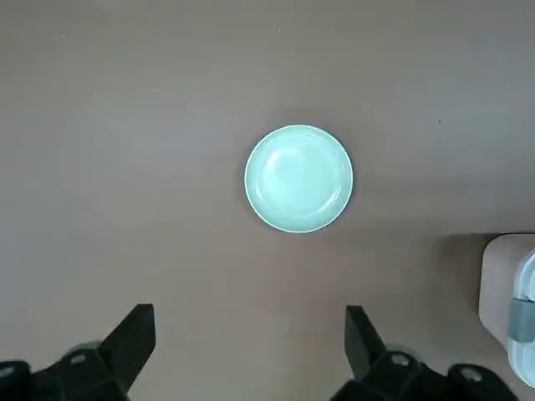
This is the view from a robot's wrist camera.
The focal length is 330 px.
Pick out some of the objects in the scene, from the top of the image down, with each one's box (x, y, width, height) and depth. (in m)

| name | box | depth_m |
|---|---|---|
| mint green plate | [244, 125, 109, 108] | 0.612 |
| white plastic container | [479, 234, 56, 153] | 0.513 |

